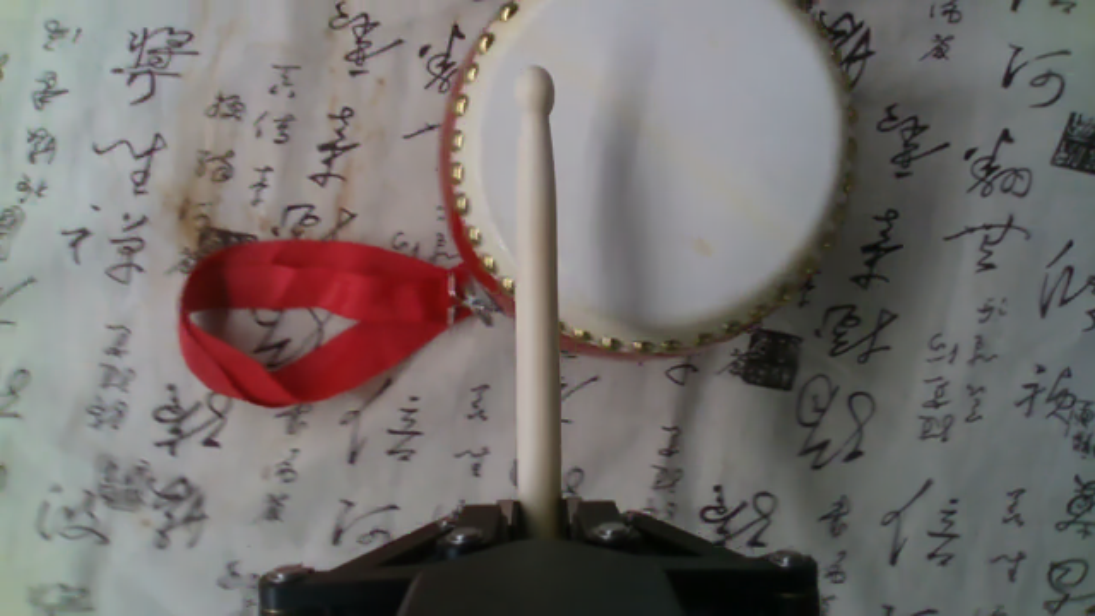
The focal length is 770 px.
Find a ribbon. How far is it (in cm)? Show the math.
Position in the image: (360, 281)
Edges: (180, 323), (454, 323)
Apparent size = 454 - 180 = 274 px
Physical size ≈ 13.7 cm
Depth = focal length × physical size / apparent size = 770 × 13.7 / 274 = 38.5 cm
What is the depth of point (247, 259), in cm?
40.8
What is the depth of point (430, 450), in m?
0.422
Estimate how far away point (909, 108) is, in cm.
41.5
